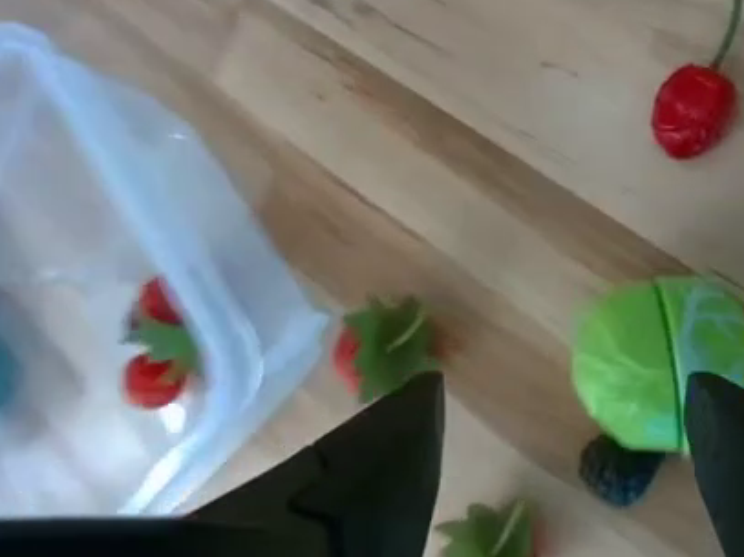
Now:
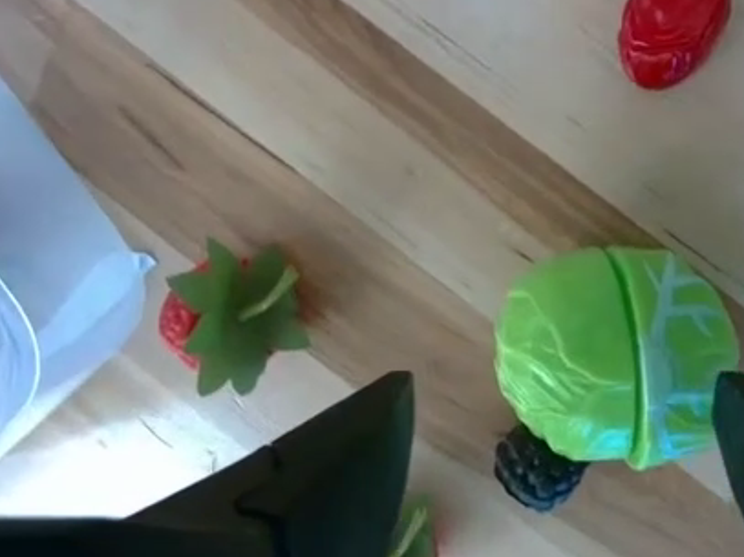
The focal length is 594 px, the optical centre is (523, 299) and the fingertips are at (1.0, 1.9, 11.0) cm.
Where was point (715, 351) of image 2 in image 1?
[739, 351]
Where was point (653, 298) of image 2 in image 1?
[683, 308]
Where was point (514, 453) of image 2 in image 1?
[594, 457]
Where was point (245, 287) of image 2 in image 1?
[390, 327]
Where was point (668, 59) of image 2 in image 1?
[689, 136]
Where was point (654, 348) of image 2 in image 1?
[685, 344]
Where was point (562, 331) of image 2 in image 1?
[614, 334]
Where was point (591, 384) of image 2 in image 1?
[638, 374]
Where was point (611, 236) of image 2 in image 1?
[661, 272]
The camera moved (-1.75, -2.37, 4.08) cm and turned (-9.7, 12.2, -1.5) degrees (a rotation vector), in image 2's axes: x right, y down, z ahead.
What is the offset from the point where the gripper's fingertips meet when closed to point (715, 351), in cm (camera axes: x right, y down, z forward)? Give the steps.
In image 1: (739, 351)
Lens distortion: small
With the camera's turn undone = (739, 351) rotated by (9.7, -12.2, 1.5) degrees = (604, 253)
Parallax in x = 604 − 715 = -111 px
Pixels from centre = 604 − 523 = 81 px
Depth = (focal length × move right − pixels from centre × move ahead) / parallax = (594 × (-1.75) − 81 × 4.08) / (-111) = (-1039.5 − 330.48) / (-111) = -1369.98 / (-111) = 12.3 cm
Right of the camera = (x − centre x) × depth / focal length = (715 − 523) × 12.3 / 594 = 4.0 cm
Down from the camera = (y − centre y) × depth / focal length = (351 − 299) × 12.3 / 594 = 1.1 cm
From the fingertips = (right, down, depth) − fingertips = (4.0, 1.1, 12.3) − (1.0, 1.9, 11.0) = (3.0, -0.8, 1.3) cm
Is that point where the fingertips would close? no
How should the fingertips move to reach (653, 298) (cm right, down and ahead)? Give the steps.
In image 1: (683, 308)
Lens distortion: small
With the camera's turn undone = (683, 308) rotated by (9.7, -12.2, 1.5) degrees = (555, 210)
Parallax in x = 555 − 653 = -98 px
Pixels from centre = 555 − 523 = 32 px
Depth = (focal length × move right − pixels from centre × move ahead) / parallax = (594 × (-1.75) − 32 × 4.08) / (-98) = (-1039.5 − 130.56) / (-98) = -1170.06 / (-98) = 11.9 cm
Right of the camera = (x − centre x) × depth / focal length = (653 − 523) × 11.9 / 594 = 2.6 cm
Down from the camera = (y − centre y) × depth / focal length = (298 − 299) × 11.9 / 594 = 0.0 cm
From the fingertips = (right, down, depth) − fingertips = (2.6, 0.0, 11.9) − (1.0, 1.9, 11.0) = (1.6, -1.9, 0.9) cm
Is that point where the fingertips would close? no
